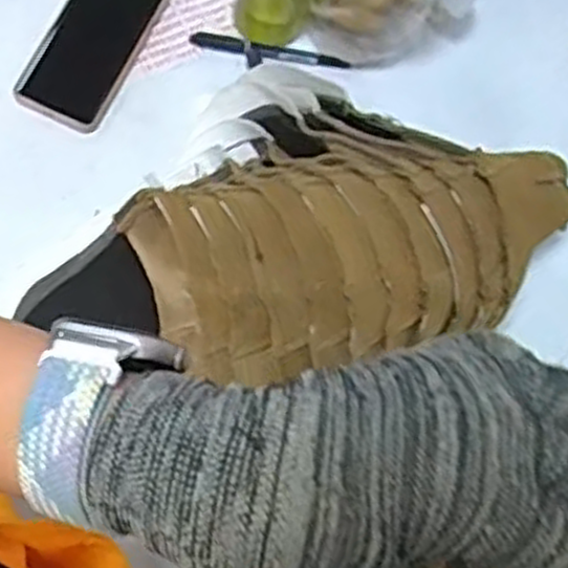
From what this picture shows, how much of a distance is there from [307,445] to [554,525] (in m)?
0.06

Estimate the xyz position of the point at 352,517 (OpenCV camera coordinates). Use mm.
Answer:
(17, 59, 207)

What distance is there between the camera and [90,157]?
0.71 metres

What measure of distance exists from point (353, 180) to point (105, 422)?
0.36 meters

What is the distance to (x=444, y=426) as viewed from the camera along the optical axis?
8.54 inches

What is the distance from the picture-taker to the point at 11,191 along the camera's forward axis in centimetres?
69.1

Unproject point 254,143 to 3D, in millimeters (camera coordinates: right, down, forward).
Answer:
(-27, -107, 663)

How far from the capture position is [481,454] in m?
0.21

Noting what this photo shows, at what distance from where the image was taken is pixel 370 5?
0.78 m

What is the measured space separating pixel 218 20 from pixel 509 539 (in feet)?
2.18

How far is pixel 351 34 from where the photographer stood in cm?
78.8

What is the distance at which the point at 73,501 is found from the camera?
230mm

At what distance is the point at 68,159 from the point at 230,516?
0.55 m

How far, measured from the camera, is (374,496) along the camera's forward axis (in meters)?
0.21

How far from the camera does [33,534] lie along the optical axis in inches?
15.93

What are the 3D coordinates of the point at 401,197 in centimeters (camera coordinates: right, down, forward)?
(7.1, -5.2, 56.1)
